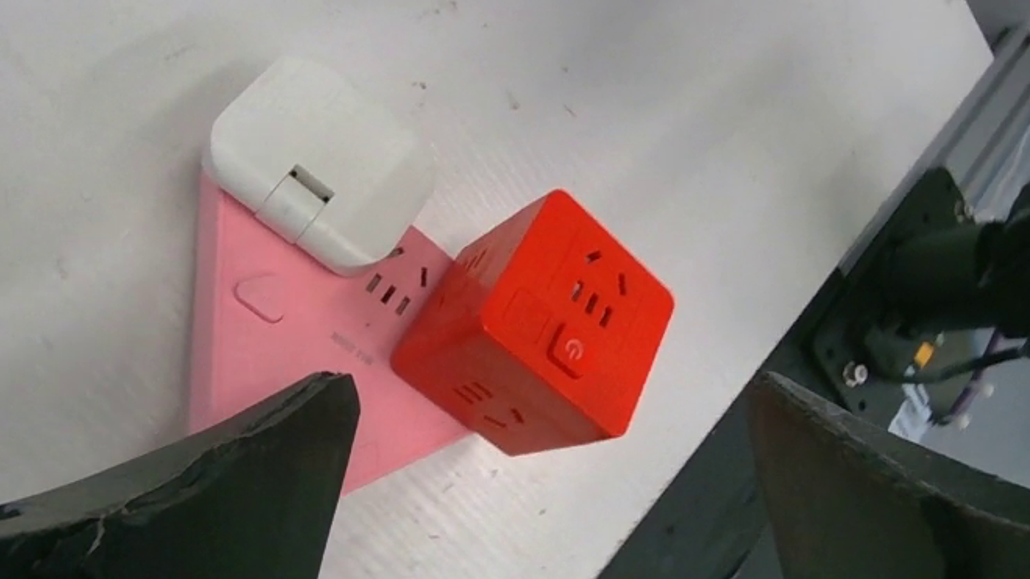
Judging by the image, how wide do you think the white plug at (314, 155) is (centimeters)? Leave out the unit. 6.5
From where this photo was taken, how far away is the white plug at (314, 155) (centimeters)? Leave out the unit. 21.3
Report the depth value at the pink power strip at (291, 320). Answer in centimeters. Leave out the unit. 21.2
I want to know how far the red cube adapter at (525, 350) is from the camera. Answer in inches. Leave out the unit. 7.4
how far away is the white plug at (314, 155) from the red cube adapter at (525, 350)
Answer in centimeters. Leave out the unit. 9.4
